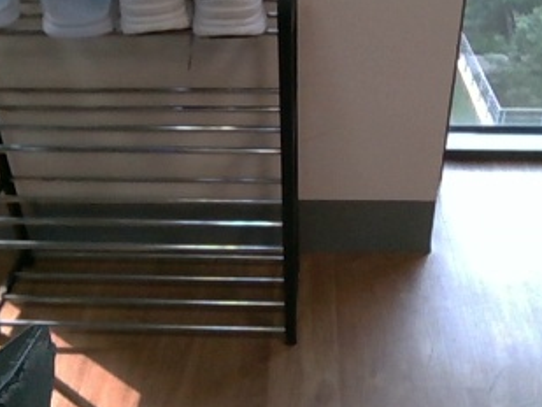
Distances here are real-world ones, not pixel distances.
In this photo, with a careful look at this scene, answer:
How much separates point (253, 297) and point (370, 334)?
19.9cm

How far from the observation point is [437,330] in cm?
110.1

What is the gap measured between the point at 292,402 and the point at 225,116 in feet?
1.433

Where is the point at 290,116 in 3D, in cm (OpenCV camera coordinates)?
(2.4, -10.8, 86.8)

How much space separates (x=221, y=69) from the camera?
104.7 cm

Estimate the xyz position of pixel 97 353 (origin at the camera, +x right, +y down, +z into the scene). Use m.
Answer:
(-0.265, 0.229, 1.076)

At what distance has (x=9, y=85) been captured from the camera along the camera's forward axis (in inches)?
42.42

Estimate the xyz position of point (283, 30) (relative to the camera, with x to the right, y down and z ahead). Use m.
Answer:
(0.014, -0.202, 0.812)

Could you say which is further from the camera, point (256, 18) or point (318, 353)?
point (318, 353)

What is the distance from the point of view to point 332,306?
3.788 feet

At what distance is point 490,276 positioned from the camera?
120.4 centimetres

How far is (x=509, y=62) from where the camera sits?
1.405 m

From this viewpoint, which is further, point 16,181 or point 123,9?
point 16,181

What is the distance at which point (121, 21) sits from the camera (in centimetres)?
83.5

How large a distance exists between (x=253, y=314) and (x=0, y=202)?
1.525 ft

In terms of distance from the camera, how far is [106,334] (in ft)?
3.640

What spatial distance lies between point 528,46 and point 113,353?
0.986 m

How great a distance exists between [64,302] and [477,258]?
716 mm

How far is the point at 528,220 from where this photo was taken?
1.336 meters

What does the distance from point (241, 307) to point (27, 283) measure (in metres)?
0.367
